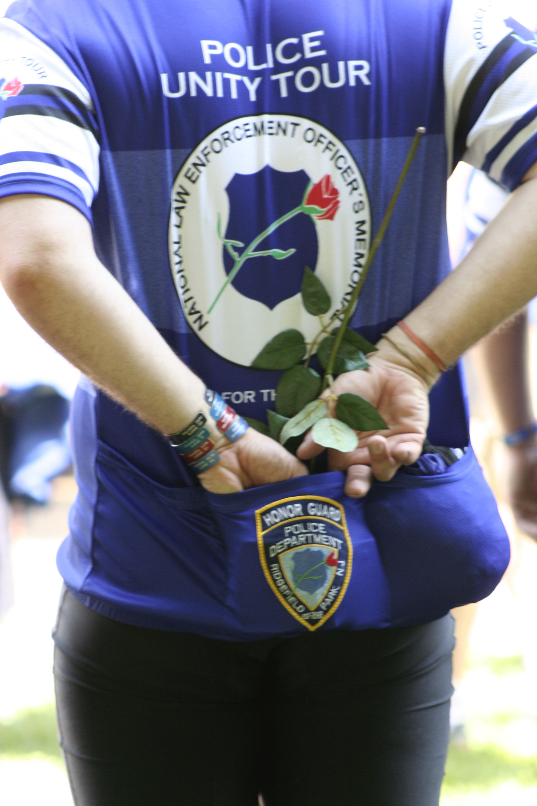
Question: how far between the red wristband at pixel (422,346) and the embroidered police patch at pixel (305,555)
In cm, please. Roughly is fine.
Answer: About 23 cm.

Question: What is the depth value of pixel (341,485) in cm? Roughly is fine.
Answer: About 102 cm.

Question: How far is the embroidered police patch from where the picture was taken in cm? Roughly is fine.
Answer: About 99 cm.

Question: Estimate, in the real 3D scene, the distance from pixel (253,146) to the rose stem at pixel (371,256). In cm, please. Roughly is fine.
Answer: About 15 cm.

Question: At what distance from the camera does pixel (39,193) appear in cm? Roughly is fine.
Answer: About 91 cm.

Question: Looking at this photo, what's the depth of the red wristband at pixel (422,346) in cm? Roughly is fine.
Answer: About 104 cm.

